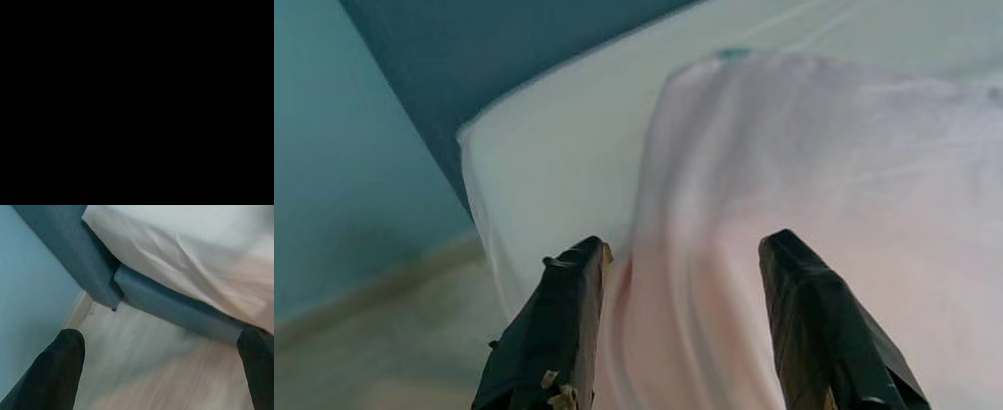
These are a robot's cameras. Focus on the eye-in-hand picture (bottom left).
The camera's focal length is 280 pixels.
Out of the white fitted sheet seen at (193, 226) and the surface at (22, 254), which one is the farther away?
the surface at (22, 254)
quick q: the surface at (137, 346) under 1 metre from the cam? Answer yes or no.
yes
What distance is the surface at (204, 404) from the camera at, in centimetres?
65 centimetres
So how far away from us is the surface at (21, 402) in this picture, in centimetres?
7 centimetres
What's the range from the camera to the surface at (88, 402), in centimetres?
71 centimetres
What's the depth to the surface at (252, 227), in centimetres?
32 centimetres
